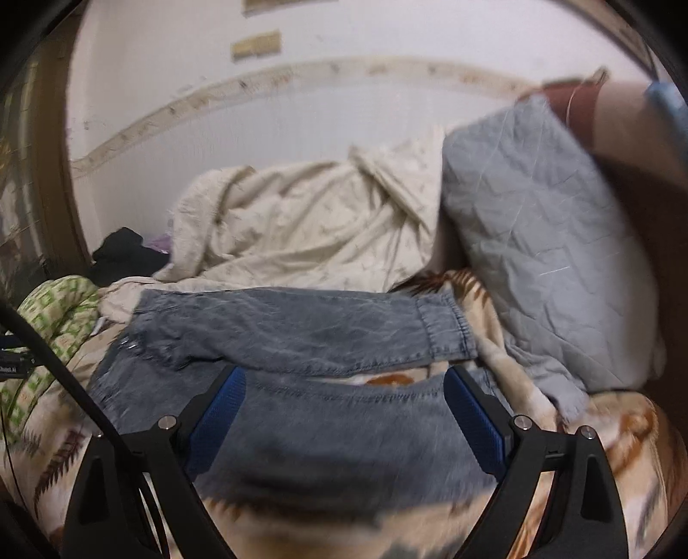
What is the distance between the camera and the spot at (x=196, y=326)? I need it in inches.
13.9 in
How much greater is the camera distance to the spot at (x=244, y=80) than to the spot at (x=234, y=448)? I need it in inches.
14.2 in
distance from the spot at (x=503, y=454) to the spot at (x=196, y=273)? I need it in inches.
24.9 in
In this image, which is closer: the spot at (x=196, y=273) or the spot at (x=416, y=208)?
the spot at (x=416, y=208)
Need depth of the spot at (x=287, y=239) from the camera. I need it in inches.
21.4 in
